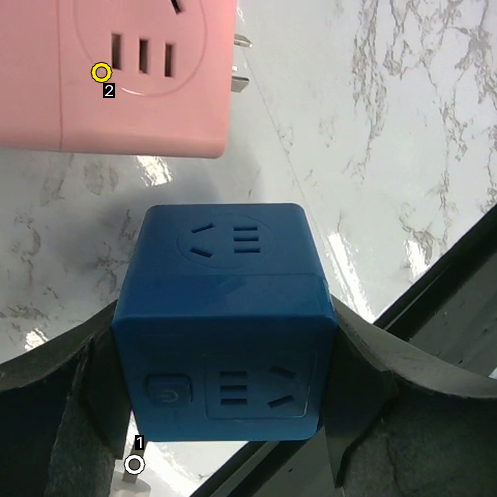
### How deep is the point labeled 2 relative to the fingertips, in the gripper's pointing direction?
0.8 cm

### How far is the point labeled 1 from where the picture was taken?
17.7 cm

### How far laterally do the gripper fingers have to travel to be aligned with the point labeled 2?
left: 2.8 cm

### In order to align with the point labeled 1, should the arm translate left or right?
left

